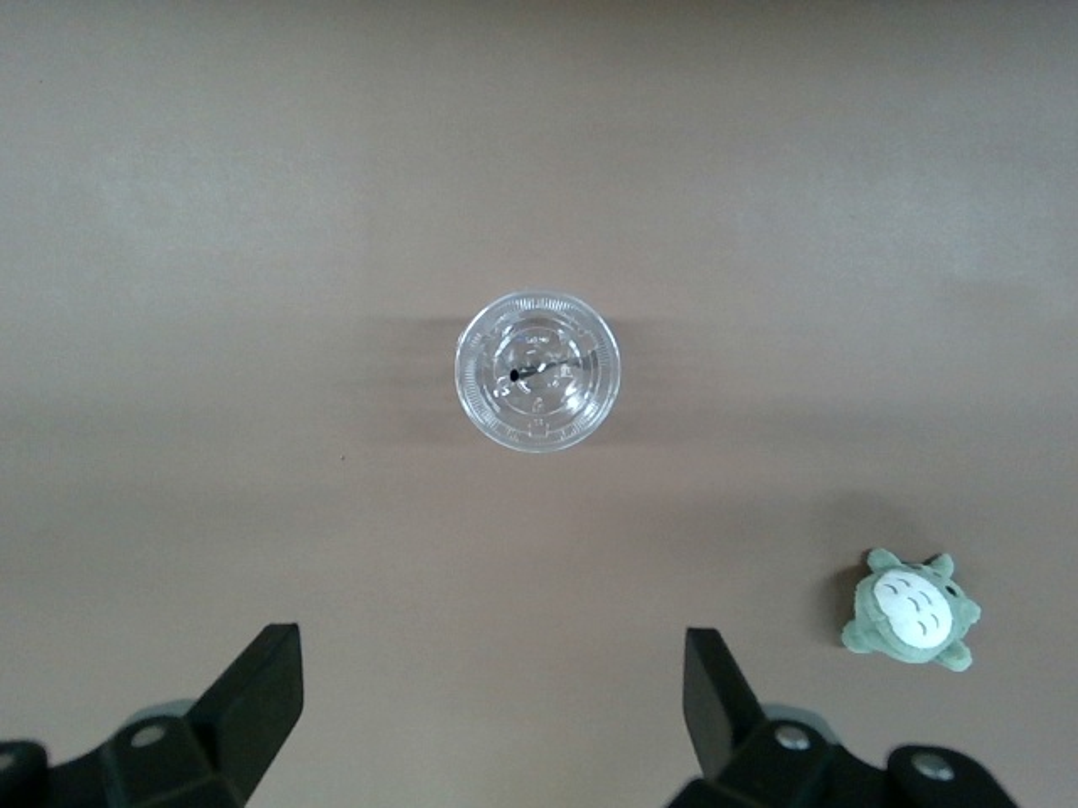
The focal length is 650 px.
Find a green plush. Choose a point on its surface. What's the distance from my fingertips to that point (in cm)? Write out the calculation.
Where the fingertips would meet: pixel (500, 643), depth ≈ 16.4 cm
Green plush: pixel (915, 615), depth ≈ 51.6 cm
Forward = object depth − fingertip depth = 51.6 − 16.4 = 35.2 cm
Right of the fingertips ≈ 30.8 cm
Down from the fingertips ≈ 10.7 cm
Straight-line distance = √(forward² + right² + down²) = √(35.2² + 30.8² + 10.7²) = 48.0 cm
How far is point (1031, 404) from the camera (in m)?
0.550
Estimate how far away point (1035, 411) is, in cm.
55.1
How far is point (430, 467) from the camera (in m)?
0.543
